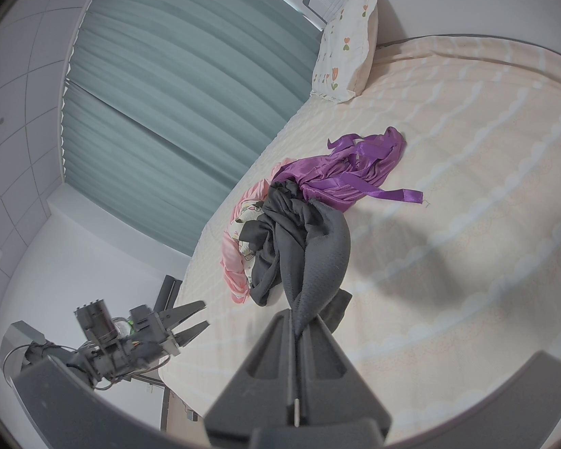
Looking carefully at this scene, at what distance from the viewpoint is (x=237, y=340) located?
1.169ft

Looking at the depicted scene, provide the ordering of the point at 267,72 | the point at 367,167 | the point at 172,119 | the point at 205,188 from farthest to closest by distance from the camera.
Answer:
the point at 205,188 → the point at 172,119 → the point at 267,72 → the point at 367,167

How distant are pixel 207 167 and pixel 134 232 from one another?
1853 mm

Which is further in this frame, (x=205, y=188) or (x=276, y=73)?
(x=205, y=188)

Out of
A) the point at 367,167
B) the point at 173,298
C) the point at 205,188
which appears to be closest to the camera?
the point at 367,167

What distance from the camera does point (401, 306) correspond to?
0.500 ft

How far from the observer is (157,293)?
2384 millimetres

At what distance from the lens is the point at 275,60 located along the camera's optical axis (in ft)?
3.42

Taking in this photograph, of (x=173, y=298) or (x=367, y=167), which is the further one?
(x=173, y=298)

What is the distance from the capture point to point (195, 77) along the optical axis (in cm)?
110.2

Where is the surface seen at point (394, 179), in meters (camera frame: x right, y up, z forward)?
(0.173, 0.068, 0.232)

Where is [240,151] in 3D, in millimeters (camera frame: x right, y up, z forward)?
(-388, 694, 1603)

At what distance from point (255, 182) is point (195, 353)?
81.0 cm

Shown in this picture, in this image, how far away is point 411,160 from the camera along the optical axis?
217 millimetres

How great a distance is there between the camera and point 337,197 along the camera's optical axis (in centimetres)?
29.3

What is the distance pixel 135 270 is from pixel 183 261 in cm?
81.3

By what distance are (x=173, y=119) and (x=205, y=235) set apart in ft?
3.69

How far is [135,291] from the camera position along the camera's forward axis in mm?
2190

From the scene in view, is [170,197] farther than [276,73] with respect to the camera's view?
Yes

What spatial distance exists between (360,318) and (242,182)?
121.5 cm

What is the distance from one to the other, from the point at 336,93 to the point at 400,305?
2.106ft

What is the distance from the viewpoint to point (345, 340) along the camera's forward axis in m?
0.18

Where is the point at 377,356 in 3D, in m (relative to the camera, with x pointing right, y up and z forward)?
(0.100, -0.140, 0.143)
